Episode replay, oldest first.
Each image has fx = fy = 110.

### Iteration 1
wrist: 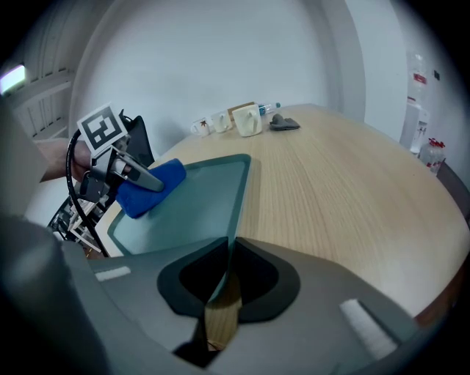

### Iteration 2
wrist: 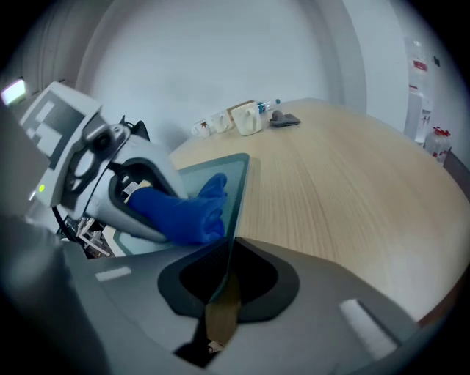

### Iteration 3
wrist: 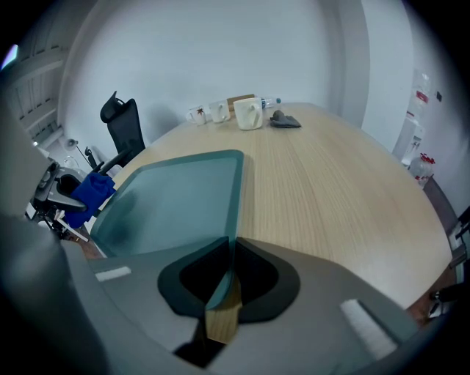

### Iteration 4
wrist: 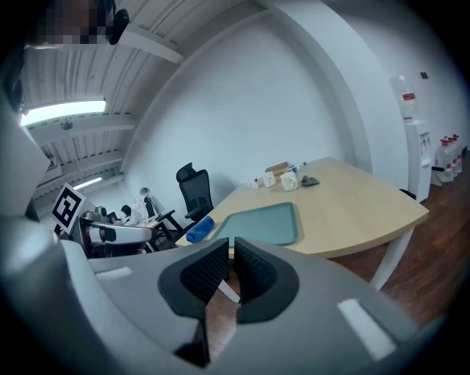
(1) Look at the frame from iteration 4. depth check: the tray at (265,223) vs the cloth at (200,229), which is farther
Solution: The cloth.
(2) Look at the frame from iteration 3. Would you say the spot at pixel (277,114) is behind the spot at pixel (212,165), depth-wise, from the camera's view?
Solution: Yes.
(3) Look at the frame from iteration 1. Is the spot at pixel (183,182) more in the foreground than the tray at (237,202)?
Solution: No.
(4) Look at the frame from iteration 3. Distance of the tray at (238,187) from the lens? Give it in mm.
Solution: Roughly 160mm.
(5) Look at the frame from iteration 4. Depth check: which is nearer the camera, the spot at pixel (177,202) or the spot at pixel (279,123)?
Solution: The spot at pixel (279,123).
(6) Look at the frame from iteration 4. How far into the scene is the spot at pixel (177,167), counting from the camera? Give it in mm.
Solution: Roughly 1630mm.
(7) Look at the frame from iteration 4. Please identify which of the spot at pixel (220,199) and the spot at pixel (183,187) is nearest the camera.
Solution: The spot at pixel (183,187).
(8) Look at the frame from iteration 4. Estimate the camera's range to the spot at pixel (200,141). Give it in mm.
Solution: Roughly 1337mm.
